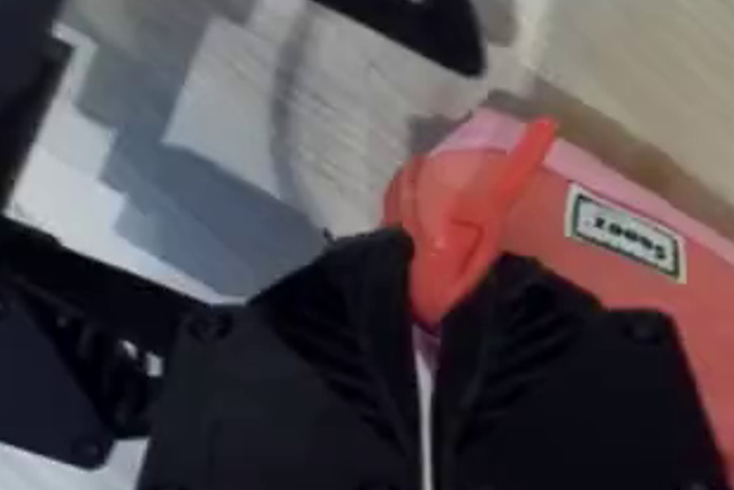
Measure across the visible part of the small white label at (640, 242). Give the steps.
Real size ≈ 3.6 cm
Edges: (567, 208), (685, 264)
Size in the image = √((685 - 567)² + (264 - 208)²) = 131 px
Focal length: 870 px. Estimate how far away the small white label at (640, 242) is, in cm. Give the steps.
Depth = focal length × real size / size in the image = 870 × 3.6 / 131 = 23.9 cm
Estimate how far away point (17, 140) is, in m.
0.21
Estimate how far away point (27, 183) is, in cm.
33.0
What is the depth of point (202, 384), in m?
0.14
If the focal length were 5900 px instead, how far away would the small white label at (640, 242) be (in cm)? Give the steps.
Depth = focal length × real size / size in the image = 5900 × 3.6 / 131 = 162.1 cm
